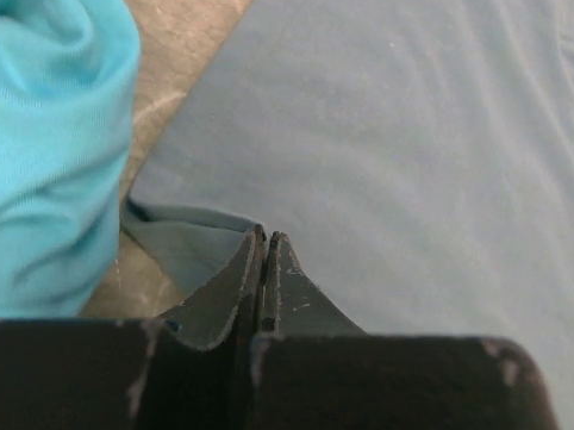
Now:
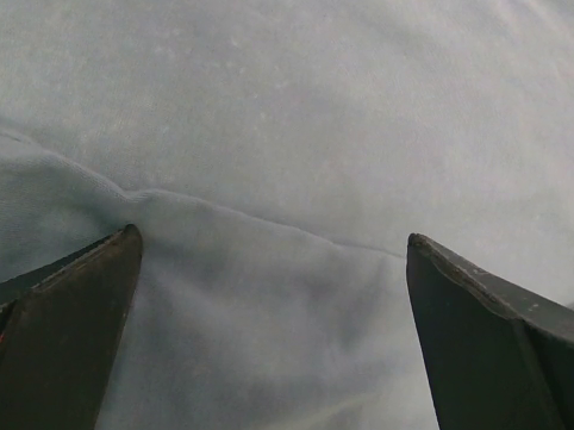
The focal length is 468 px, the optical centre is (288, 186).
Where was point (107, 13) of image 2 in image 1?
[307, 86]
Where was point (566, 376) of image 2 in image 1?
on the gripper
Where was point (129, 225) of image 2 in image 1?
moved
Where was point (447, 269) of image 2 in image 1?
on the gripper
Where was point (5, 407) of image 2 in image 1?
on the gripper
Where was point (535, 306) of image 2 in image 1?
on the gripper
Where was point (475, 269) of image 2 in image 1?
on the gripper
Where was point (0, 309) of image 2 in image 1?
on the gripper
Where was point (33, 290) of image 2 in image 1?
on the gripper
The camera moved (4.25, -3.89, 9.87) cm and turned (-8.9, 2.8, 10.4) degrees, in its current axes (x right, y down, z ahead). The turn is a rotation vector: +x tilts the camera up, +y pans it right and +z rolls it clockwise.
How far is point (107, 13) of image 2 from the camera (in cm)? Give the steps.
Same point in image 1: (307, 86)
Lens distortion: small
Corrected for the turn = (307, 86) rotated by (8.9, -2.8, -10.4) degrees = (259, 7)
Disparity in x = 259 - 107 = 152 px
Pixels from centre = 259 - 288 = -29 px
Depth = (focal length * move right - pixels from centre * move ahead) / disparity = (468 * 4.25 - (-29) * 9.87) / 152 = (1989 - (-286.23)) / 152 = 2275.23 / 152 = 15.0 cm
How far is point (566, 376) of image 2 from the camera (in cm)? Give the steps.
Same point in image 1: it moves with the camera, so can't triangulate
Estimated depth ≈ 6.3 cm
